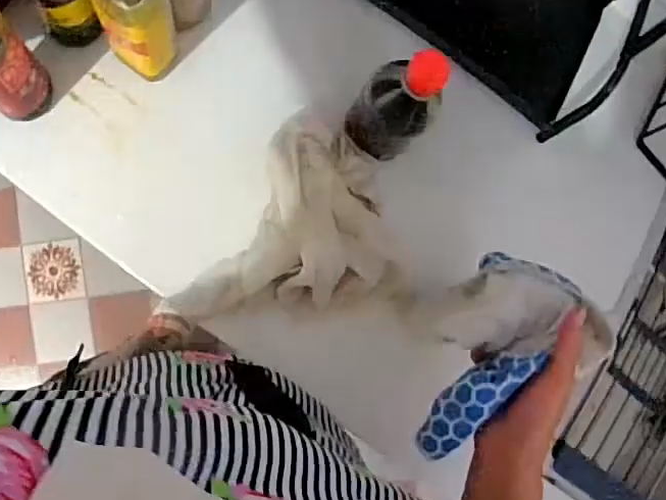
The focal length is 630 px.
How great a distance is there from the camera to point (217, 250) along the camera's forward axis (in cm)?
68.6

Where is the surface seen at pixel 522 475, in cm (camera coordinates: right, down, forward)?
(14.7, 16.4, 42.8)

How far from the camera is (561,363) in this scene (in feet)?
1.437

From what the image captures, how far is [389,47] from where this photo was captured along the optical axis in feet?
2.096

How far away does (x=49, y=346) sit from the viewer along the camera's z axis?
4.354 feet

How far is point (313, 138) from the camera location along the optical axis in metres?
0.610

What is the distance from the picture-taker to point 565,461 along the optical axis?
0.682 meters

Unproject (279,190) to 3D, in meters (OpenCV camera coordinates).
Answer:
(-0.050, -0.055, 0.582)

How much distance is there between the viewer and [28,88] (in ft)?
1.688

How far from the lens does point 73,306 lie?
4.442ft

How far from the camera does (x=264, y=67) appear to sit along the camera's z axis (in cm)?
64.9
